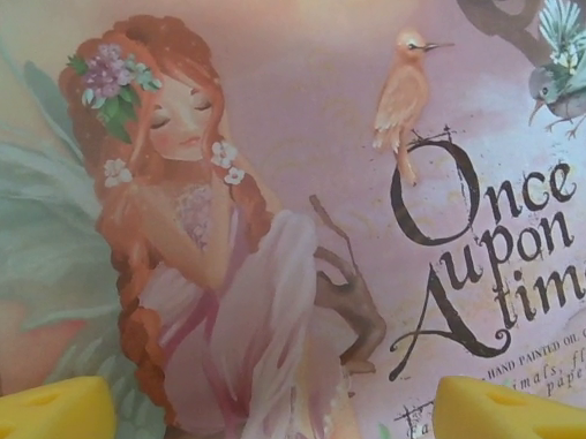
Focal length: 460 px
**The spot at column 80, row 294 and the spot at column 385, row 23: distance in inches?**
3.7

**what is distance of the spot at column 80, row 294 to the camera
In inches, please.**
3.5

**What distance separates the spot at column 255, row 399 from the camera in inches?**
4.0

